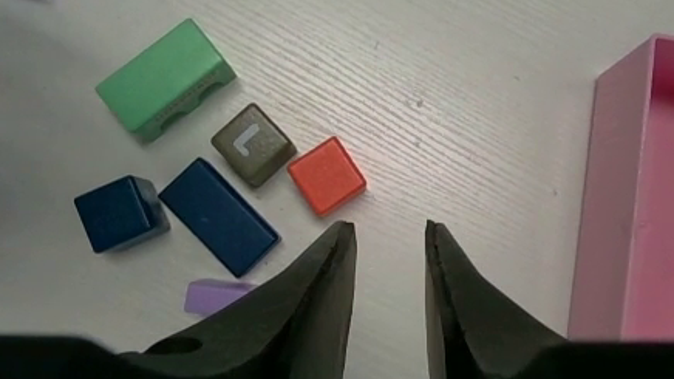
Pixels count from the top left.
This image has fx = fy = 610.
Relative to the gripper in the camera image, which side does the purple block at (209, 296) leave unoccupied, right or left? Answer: Right
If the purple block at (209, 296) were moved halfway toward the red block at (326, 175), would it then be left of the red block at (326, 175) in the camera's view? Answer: Yes
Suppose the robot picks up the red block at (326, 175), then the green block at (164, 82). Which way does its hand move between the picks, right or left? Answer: Left
